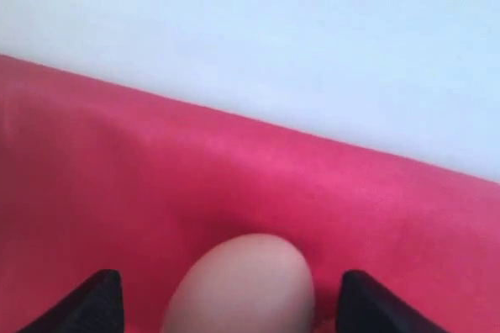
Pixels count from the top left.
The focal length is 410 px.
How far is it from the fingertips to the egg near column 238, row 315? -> The egg near column 238, row 315 is 0.6 in away.
